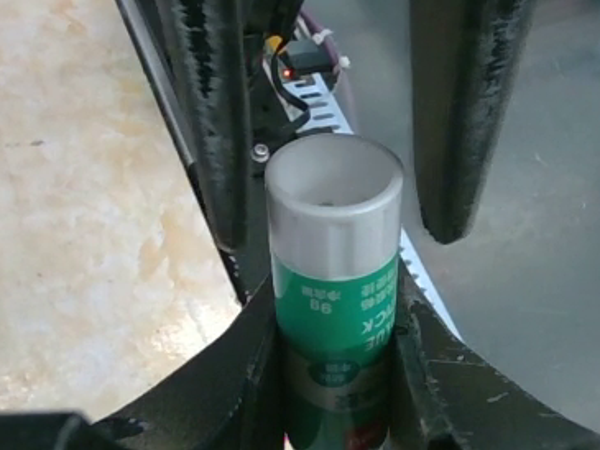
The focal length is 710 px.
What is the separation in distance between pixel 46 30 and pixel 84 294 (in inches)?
8.13

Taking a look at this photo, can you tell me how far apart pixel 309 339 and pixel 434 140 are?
3.7 centimetres

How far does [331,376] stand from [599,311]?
468mm

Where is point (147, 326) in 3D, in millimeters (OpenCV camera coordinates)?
(-90, 59, 427)

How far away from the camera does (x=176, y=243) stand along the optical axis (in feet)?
1.50

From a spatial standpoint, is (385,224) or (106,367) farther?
(106,367)

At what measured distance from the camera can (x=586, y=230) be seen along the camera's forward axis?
1.845 feet

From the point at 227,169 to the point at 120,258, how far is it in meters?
0.36

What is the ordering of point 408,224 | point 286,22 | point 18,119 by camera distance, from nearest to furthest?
point 286,22 → point 18,119 → point 408,224

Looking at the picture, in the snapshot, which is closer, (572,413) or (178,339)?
(178,339)

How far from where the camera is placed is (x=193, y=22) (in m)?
0.08

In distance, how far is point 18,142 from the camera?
1.516 ft

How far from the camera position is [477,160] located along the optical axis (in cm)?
9.4

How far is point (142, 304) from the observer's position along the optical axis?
17.02 inches

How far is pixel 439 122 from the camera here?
93 mm

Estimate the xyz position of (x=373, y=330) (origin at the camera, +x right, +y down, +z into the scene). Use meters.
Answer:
(0.012, 0.017, 0.112)

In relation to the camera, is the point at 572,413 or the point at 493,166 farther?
the point at 493,166

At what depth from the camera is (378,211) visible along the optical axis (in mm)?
98

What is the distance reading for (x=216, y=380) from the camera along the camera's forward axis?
0.09 m

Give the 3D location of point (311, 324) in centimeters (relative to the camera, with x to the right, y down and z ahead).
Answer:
(0.2, 1.5, 11.0)

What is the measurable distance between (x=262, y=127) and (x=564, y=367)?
0.27 meters

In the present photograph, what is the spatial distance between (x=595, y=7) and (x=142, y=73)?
0.49 metres

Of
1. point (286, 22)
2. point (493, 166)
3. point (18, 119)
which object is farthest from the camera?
point (493, 166)
